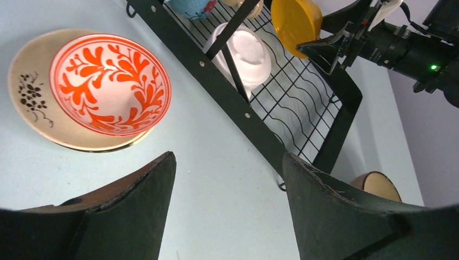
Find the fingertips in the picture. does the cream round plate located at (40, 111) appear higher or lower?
Higher.
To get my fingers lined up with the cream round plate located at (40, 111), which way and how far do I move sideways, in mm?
198 mm left.
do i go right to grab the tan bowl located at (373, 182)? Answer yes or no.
Yes.
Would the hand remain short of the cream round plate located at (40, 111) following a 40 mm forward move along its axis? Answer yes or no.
Yes.
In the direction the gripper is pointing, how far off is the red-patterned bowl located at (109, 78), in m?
0.143 m.
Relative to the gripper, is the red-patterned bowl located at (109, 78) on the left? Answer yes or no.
Yes.
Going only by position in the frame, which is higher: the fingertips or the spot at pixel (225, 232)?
The fingertips.
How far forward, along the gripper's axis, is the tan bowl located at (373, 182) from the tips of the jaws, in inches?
4.9 in.
